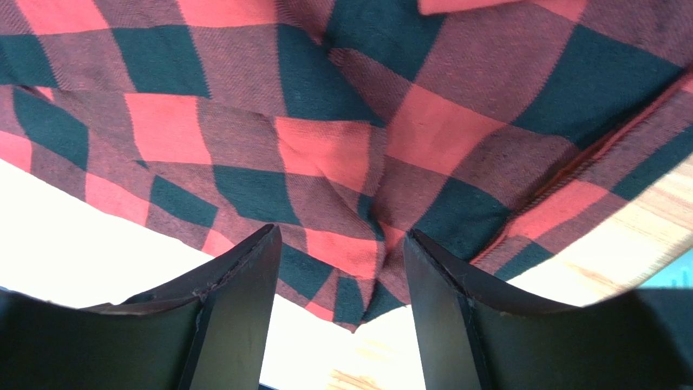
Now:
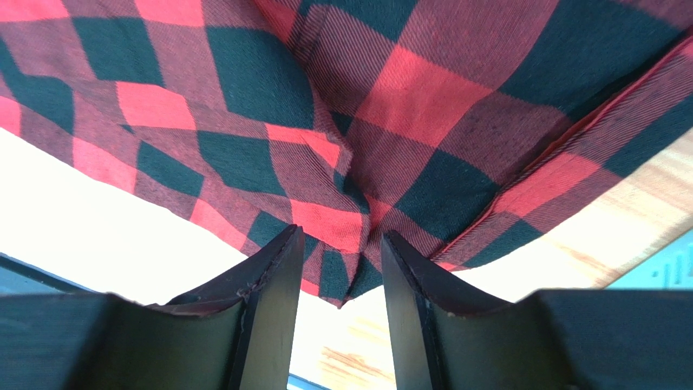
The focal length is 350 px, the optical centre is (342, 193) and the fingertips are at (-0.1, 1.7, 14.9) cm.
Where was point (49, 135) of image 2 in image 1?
[61, 171]
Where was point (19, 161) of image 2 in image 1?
[26, 195]
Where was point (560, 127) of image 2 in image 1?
[568, 155]
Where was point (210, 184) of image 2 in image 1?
[224, 215]
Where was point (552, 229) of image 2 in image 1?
[563, 250]
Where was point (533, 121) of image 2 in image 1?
[542, 150]
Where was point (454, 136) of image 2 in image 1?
[467, 165]
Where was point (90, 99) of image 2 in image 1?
[105, 137]
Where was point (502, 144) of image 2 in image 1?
[513, 171]
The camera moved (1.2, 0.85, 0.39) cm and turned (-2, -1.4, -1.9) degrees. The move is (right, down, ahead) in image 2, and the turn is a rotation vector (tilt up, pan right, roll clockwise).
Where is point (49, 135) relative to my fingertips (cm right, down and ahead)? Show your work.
In image 1: (61, 171)
Lens distortion: small
With the camera's turn undone = (61, 171) rotated by (2, 1.4, 1.9) degrees = (75, 150)
Parallax in x = 75 - 49 = 26 px
Pixels from centre = 75 - 342 = -267 px
Depth = (focal length * move right - pixels from centre * move ahead) / parallax = (350 * 1.2 - (-267) * 0.39) / 26 = (420 - (-104.13)) / 26 = 524.13 / 26 = 20.2 cm
Right of the camera: about -17.1 cm
Down from the camera: about -3.4 cm
Offset = (right, down, depth) - fingertips = (-17.1, -3.4, 20.2) - (-0.1, 1.7, 14.9) = (-17.0, -5.1, 5.3) cm
Between the fingers? no
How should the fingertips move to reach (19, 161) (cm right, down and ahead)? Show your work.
In image 1: (26, 195)
Lens distortion: small
With the camera's turn undone = (26, 195) rotated by (2, 1.4, 1.9) degrees = (41, 173)
Parallax in x = 41 - 19 = 22 px
Pixels from centre = 41 - 342 = -301 px
Depth = (focal length * move right - pixels from centre * move ahead) / parallax = (350 * 1.2 - (-301) * 0.39) / 22 = (420 - (-117.39)) / 22 = 537.39 / 22 = 24.4 cm
Right of the camera: about -22.8 cm
Down from the camera: about -2.3 cm
Offset = (right, down, depth) - fingertips = (-22.8, -2.3, 24.4) - (-0.1, 1.7, 14.9) = (-22.7, -4.0, 9.5) cm
Between the fingers? no
